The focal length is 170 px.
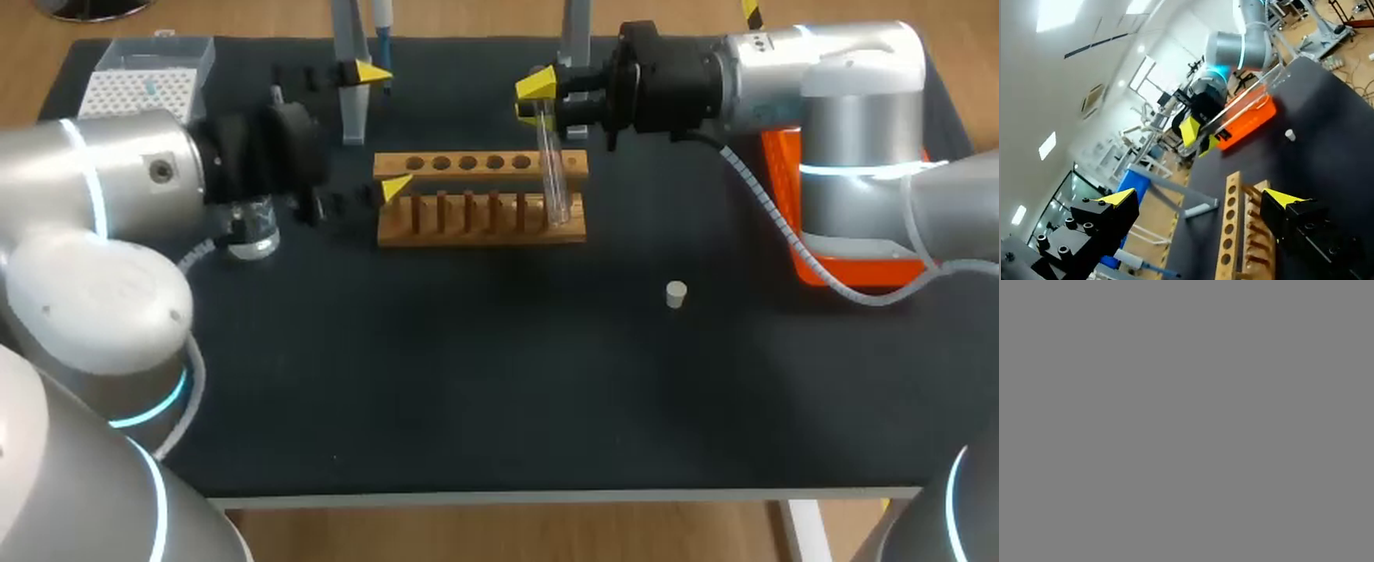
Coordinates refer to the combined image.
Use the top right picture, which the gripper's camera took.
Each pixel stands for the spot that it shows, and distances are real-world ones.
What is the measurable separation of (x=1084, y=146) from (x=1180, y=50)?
13.808 feet

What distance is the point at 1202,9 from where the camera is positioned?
392.2 cm

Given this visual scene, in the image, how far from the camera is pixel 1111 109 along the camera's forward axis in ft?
18.20

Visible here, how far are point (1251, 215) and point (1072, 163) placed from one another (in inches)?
228.88

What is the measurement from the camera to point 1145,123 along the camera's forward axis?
3.25 m

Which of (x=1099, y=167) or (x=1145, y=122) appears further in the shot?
(x=1099, y=167)

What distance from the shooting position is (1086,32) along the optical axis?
1.75 m

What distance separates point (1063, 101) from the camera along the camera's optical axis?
8.337 feet

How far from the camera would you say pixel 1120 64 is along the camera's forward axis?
155.26 inches

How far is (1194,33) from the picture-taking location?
14.576ft

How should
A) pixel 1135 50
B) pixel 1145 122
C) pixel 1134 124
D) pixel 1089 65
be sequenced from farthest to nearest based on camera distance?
pixel 1134 124, pixel 1135 50, pixel 1145 122, pixel 1089 65

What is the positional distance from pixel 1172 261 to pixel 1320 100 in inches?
25.97

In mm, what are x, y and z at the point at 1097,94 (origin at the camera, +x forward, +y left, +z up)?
(4069, 2481, 1201)

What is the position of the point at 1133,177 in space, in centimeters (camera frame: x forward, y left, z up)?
(43.0, 14.4, -10.1)

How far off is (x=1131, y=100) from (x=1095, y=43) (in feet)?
13.54

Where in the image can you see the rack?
(1242, 242)

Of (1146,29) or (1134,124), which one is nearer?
(1146,29)

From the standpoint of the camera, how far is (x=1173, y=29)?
451.5cm
